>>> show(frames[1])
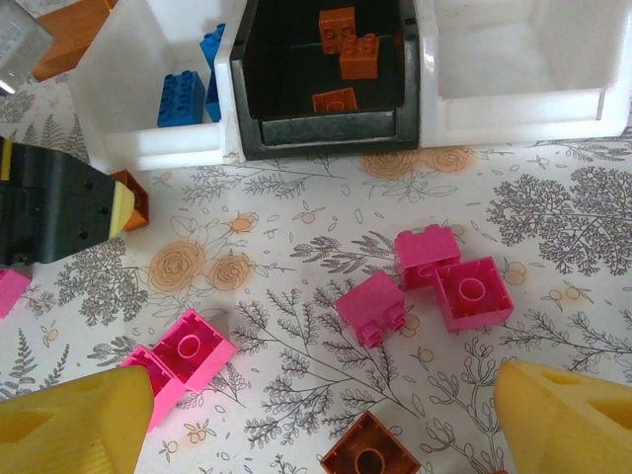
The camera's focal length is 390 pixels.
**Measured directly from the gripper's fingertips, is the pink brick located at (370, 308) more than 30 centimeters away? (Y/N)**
N

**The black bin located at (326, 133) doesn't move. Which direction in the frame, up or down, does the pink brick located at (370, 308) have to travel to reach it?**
up

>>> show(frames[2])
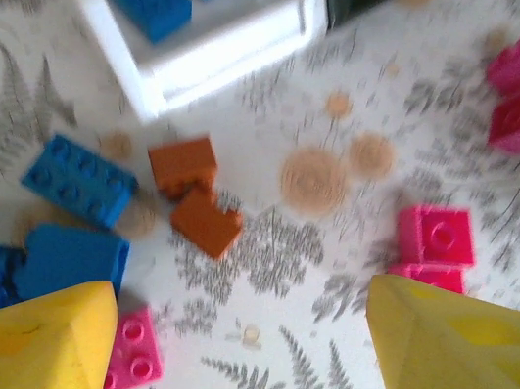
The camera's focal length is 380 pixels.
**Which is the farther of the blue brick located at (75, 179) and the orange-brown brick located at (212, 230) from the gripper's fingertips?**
the blue brick

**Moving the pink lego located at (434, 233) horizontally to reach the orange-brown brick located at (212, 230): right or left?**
left

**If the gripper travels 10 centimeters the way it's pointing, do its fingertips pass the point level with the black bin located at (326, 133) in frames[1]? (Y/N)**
N

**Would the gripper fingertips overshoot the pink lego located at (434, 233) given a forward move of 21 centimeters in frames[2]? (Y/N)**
Y

